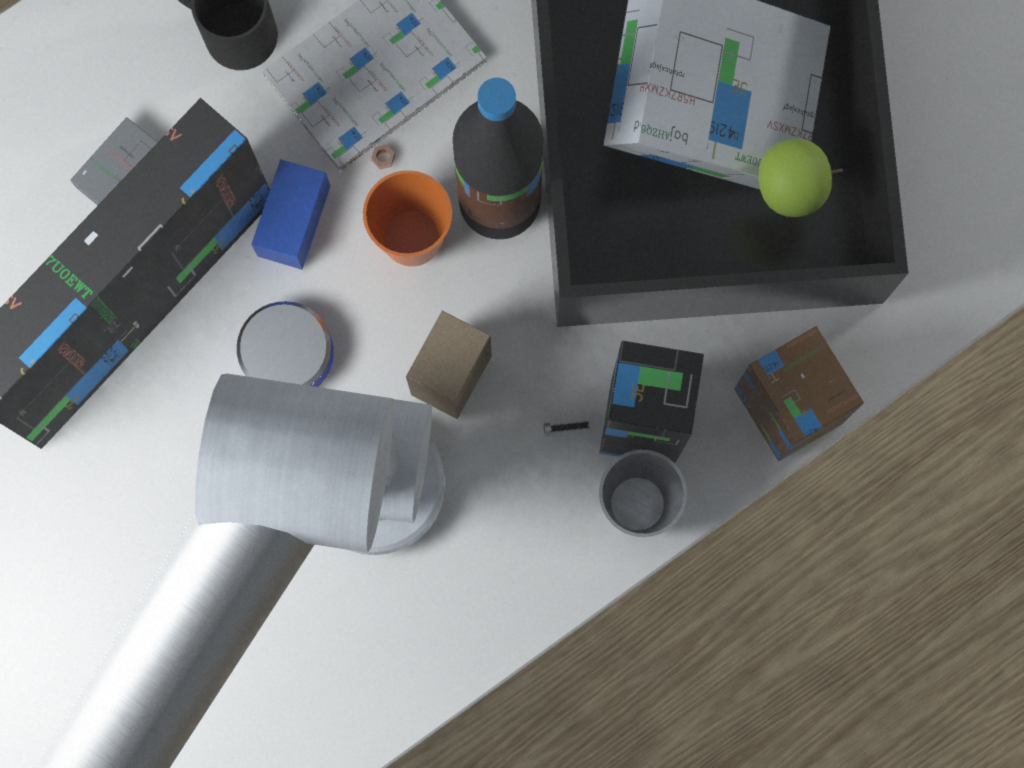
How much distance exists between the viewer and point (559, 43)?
6.160ft

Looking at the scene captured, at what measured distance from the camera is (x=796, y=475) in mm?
2671

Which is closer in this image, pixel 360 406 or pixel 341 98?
pixel 360 406

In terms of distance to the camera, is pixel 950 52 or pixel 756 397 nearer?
pixel 756 397

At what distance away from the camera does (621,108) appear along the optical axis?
1.738m

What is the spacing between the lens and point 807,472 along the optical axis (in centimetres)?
267.2

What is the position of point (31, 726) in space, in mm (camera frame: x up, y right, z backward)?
(-302, -424, -1769)

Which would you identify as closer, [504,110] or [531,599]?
[504,110]

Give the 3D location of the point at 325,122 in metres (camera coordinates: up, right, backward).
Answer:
(0.242, -0.172, -1.853)

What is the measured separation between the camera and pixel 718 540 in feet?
8.713

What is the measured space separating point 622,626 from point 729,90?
1.052 m

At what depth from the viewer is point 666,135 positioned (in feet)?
5.657

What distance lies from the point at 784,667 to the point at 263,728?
1.036 m

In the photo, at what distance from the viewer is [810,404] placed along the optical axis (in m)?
1.699

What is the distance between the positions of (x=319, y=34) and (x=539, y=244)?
0.285 metres

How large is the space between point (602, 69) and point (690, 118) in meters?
0.166

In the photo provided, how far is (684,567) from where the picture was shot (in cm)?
265.0

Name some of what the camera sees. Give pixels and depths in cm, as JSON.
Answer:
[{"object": "box", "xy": [449, 364], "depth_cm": 172.9}, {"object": "bottle", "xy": [498, 162], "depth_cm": 164.1}]
